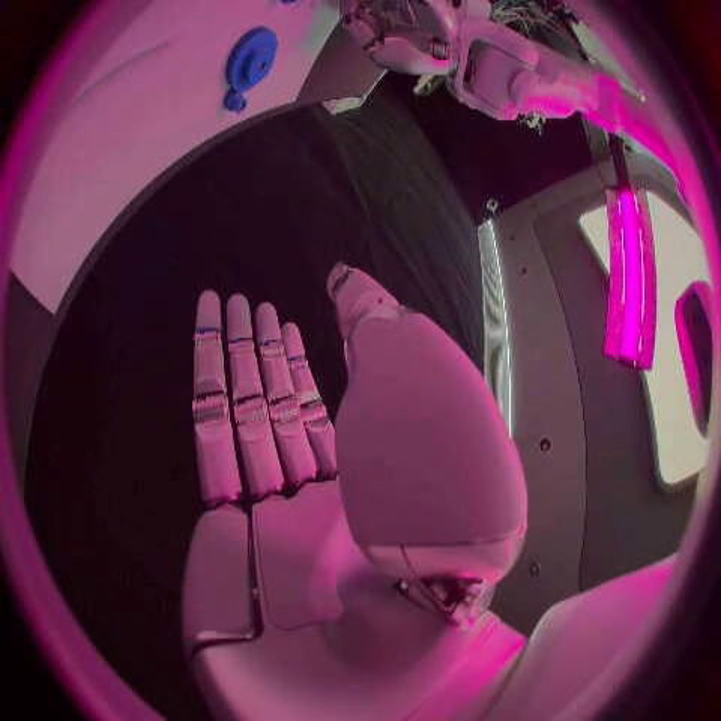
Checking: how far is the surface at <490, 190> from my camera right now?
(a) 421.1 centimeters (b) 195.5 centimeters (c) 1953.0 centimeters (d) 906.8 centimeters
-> (b) 195.5 centimeters
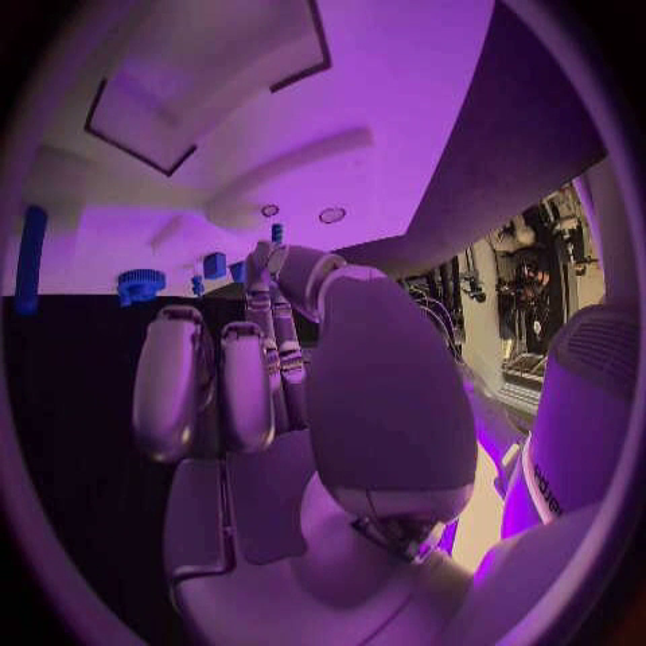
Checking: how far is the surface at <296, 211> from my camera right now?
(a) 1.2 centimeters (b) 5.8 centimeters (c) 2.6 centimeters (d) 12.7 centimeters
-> (d) 12.7 centimeters
